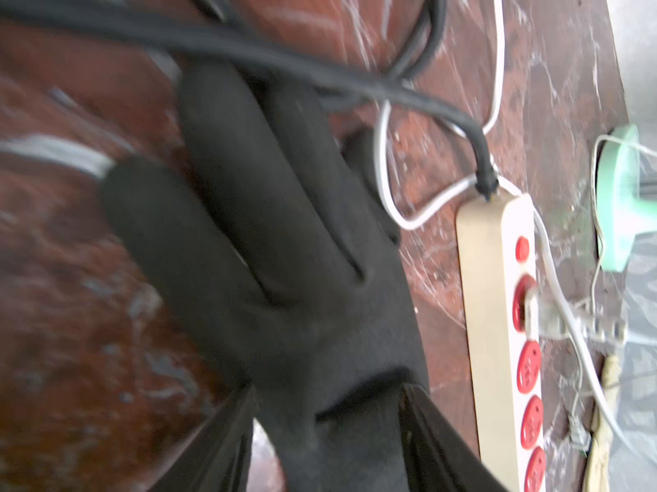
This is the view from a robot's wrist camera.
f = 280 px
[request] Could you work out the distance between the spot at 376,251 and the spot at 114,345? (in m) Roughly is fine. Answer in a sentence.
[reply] Measured in 3D, the distance from the spot at 376,251 to the spot at 114,345 is 0.09 m.
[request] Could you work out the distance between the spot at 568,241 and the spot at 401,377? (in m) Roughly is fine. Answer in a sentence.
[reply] Measured in 3D, the distance from the spot at 568,241 to the spot at 401,377 is 0.32 m.
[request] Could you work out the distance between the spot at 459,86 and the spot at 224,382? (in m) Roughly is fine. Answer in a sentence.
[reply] Measured in 3D, the distance from the spot at 459,86 to the spot at 224,382 is 0.20 m.
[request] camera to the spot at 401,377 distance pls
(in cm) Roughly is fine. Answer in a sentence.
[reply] The depth of the spot at 401,377 is 14 cm.
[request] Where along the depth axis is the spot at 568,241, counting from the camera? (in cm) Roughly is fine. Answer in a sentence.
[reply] In camera coordinates, the spot at 568,241 has a depth of 33 cm.
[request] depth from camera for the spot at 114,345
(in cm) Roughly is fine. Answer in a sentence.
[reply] The z-distance from the camera to the spot at 114,345 is 8 cm.
